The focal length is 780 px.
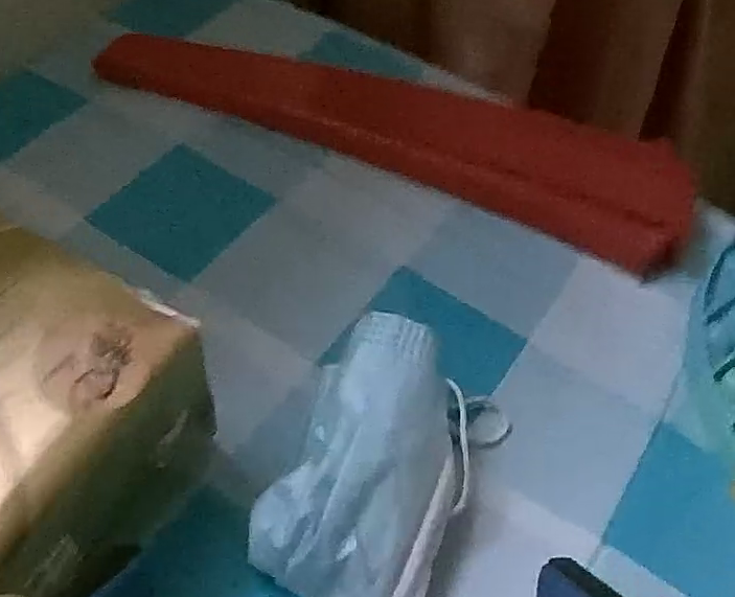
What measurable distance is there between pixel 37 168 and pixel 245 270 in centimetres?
10.6

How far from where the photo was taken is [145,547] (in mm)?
208

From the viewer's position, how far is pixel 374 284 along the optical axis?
28.1 cm

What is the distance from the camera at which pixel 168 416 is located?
18.9 centimetres

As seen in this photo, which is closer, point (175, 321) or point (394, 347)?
point (175, 321)

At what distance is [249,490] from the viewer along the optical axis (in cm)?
22.4

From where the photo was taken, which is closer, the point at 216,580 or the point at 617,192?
the point at 216,580

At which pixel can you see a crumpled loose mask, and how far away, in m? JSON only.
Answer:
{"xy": [362, 492], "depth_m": 0.200}

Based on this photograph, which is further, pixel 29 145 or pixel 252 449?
pixel 29 145

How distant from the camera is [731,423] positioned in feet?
0.814

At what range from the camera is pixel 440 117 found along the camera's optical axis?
12.60 inches

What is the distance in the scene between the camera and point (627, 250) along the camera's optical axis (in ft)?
0.965

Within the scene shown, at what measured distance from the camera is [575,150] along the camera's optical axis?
1.018 feet

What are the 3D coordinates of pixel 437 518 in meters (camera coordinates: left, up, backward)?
(-0.020, -0.061, -0.210)

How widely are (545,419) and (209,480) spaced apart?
11.1cm

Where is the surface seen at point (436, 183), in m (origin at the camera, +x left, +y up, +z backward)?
(-0.028, 0.047, -0.312)

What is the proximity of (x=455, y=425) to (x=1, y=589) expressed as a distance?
14.2 cm

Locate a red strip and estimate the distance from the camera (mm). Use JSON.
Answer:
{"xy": [404, 128], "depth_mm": 317}

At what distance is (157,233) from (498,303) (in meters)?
0.129
